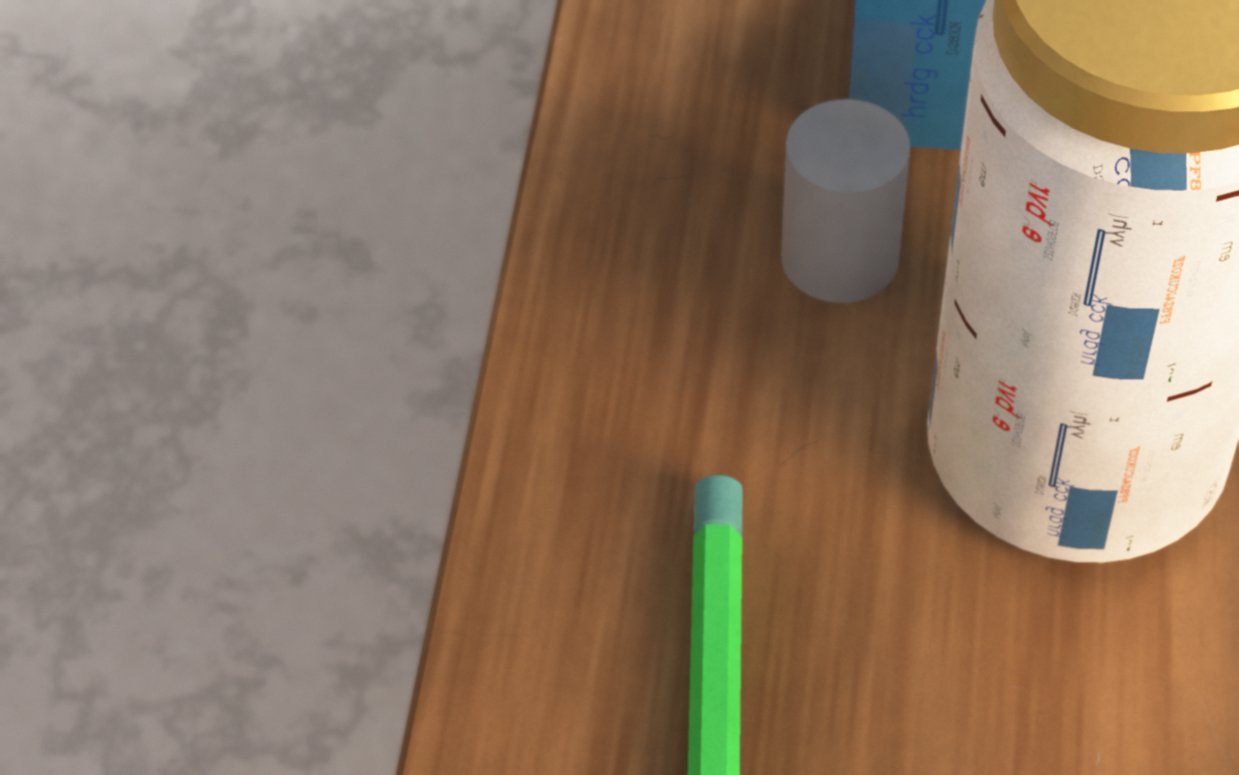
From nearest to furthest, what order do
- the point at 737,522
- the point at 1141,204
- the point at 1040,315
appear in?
the point at 1141,204 < the point at 1040,315 < the point at 737,522

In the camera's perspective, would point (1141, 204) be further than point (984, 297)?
No

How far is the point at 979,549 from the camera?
0.58 metres

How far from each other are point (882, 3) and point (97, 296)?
49.09 inches

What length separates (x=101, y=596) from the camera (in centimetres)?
164.8

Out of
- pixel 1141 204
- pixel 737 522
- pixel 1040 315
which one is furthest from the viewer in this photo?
pixel 737 522

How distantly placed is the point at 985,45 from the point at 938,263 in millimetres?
142

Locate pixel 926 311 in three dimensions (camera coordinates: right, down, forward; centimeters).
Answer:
(7.2, -1.8, 62.3)

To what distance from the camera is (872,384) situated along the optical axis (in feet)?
2.00

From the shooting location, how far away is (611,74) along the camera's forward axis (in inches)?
26.41

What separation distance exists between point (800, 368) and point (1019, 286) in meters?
0.11

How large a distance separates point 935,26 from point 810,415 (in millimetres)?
96

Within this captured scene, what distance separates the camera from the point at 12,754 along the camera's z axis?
1583 mm

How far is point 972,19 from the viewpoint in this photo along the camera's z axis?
0.62 meters

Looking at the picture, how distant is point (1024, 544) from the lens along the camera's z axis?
1.886 ft

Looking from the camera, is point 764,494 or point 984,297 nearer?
point 984,297

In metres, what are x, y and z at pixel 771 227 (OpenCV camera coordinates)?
(0.037, -0.039, 0.640)

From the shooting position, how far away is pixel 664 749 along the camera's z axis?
556 millimetres

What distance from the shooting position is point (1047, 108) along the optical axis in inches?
18.76

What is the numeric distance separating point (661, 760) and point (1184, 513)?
124 millimetres

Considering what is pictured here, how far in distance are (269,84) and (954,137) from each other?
130.7 cm

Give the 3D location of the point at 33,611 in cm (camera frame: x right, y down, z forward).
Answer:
(-36.4, 13.9, 164.2)
